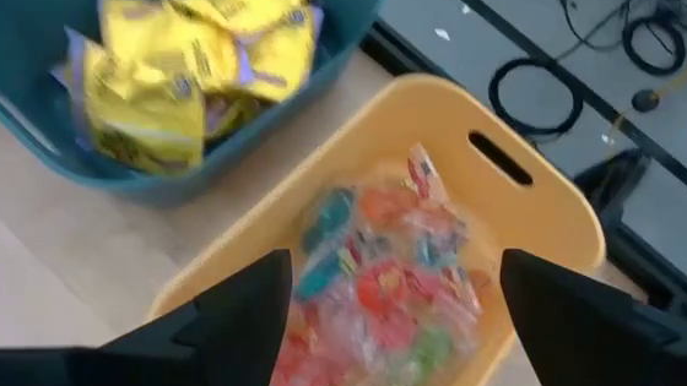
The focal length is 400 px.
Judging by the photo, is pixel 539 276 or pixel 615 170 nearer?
pixel 539 276

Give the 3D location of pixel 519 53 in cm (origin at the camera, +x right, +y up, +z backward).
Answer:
(64.8, 51.4, -142.7)

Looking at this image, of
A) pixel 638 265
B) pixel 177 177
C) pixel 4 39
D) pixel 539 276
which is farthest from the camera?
pixel 638 265

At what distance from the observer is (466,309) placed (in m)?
0.219

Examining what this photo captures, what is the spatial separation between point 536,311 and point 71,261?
24.5cm

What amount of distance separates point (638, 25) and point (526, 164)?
6.249ft

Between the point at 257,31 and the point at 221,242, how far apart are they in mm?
145

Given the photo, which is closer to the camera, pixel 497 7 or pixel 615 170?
pixel 615 170

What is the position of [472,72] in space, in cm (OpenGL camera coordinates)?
(45.2, 41.9, -136.4)

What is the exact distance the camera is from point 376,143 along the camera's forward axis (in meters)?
0.244

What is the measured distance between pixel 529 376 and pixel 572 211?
11.6cm

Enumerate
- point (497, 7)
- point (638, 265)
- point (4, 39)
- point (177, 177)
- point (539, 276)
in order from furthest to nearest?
point (497, 7), point (638, 265), point (4, 39), point (177, 177), point (539, 276)

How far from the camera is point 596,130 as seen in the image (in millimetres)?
1359

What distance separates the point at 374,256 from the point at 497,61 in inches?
54.83

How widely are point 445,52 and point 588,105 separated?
0.557 m

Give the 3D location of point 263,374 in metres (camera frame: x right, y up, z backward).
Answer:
(-0.017, -0.039, -0.085)

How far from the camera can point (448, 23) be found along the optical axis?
1.426 meters

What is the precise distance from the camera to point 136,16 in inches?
9.52

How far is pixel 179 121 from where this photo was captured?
8.48 inches

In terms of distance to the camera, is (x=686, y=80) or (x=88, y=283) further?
(x=686, y=80)

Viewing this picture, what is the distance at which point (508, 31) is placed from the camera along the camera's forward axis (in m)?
1.459

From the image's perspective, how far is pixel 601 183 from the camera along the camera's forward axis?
288 mm

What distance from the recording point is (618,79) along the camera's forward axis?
1.465m
